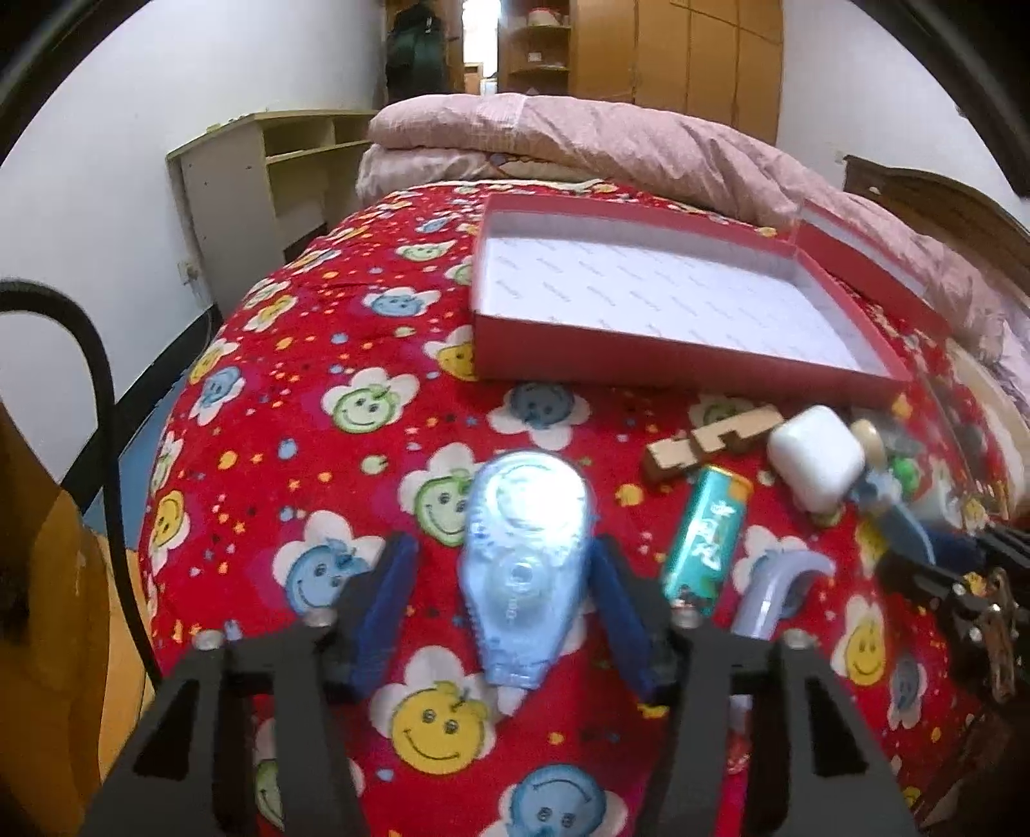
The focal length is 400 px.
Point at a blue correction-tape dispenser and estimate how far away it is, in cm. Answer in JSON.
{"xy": [531, 510], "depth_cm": 11.8}
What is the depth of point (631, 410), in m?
0.161
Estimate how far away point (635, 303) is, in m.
0.212
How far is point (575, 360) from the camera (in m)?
0.155
